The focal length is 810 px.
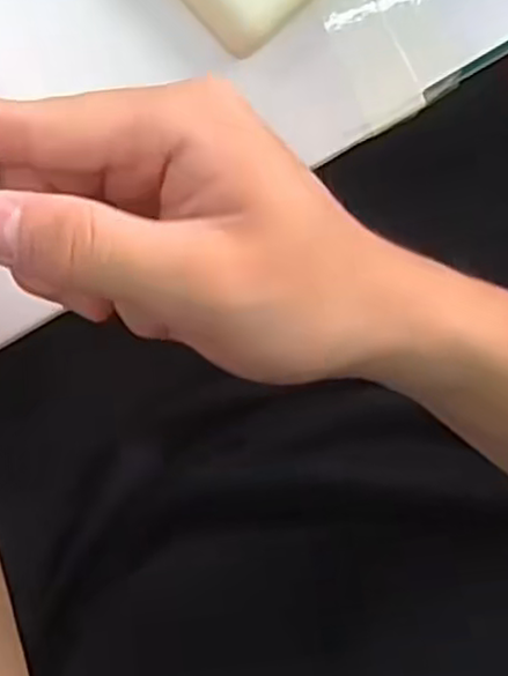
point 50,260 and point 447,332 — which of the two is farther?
point 447,332

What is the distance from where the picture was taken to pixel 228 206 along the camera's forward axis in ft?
0.651

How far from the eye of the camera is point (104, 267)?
7.40 inches

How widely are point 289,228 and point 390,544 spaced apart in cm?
18.8

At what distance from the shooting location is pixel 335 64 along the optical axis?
31.4cm

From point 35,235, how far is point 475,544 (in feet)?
0.718

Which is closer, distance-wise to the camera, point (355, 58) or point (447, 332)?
point (447, 332)

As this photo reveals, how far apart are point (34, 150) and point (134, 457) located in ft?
0.889

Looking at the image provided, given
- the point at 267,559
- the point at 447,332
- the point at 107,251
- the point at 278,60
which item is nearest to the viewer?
the point at 107,251

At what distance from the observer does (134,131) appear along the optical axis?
0.198 m

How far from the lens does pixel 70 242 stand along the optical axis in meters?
0.186

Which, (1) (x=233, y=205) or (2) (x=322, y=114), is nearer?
(1) (x=233, y=205)

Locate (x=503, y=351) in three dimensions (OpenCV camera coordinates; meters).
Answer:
(0.072, 0.003, 0.245)

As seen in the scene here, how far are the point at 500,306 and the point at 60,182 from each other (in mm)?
136

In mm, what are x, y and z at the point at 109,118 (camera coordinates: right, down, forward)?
(-36, -56, 199)

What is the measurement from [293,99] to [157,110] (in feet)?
0.429

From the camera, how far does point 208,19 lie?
0.295m

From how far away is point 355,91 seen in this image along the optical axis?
0.316 metres

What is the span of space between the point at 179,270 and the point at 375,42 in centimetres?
17.1

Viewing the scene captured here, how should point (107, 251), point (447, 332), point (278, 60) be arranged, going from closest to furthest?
1. point (107, 251)
2. point (447, 332)
3. point (278, 60)

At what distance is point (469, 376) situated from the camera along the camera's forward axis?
24.5 centimetres

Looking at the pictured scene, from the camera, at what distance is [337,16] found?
12.14 inches

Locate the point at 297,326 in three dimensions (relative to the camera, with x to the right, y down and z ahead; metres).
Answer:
(0.011, -0.003, 0.207)
